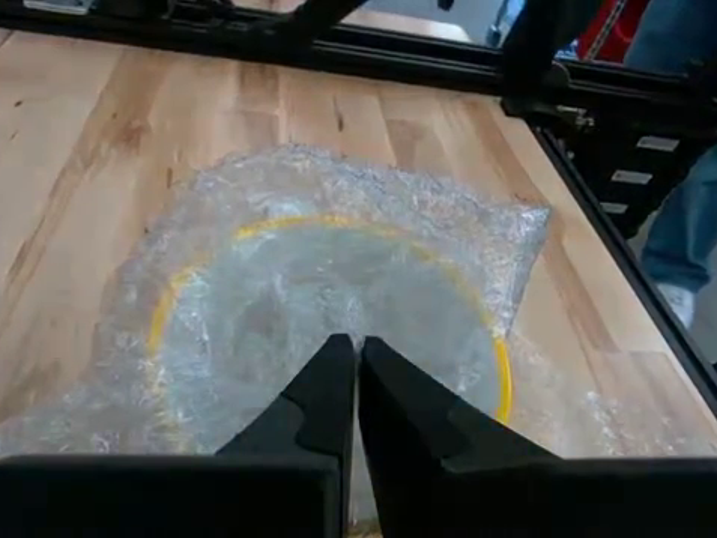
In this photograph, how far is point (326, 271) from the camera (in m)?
0.133

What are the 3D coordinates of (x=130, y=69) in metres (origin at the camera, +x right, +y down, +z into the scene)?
(-0.183, -0.160, 0.375)

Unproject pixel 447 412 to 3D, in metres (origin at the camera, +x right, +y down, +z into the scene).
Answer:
(0.013, 0.021, 0.071)

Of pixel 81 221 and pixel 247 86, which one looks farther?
pixel 247 86

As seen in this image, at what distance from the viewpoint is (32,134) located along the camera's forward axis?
0.967 feet

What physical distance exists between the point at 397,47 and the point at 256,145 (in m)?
0.216

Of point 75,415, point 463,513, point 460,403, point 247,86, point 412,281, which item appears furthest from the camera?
point 247,86

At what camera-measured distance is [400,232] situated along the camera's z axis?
0.458ft

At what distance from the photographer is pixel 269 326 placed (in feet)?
0.403

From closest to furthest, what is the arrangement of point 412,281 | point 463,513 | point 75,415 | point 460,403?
point 463,513 → point 460,403 → point 412,281 → point 75,415

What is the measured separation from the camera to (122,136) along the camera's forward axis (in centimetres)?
31.4

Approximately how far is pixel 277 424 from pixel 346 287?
6.9cm

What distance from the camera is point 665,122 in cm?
51.6

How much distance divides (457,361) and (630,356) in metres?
0.205

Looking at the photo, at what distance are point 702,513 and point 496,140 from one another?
41.8 centimetres

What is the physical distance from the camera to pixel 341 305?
0.420 feet

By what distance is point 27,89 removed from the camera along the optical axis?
32.7 cm

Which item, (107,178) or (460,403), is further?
(107,178)

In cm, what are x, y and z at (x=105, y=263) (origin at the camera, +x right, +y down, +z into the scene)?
(-13.0, -0.3, 23.9)

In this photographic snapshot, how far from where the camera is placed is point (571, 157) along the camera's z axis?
52.5 cm

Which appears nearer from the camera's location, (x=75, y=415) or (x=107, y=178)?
(x=75, y=415)

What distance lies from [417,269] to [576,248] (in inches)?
9.69

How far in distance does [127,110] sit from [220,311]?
0.278 metres
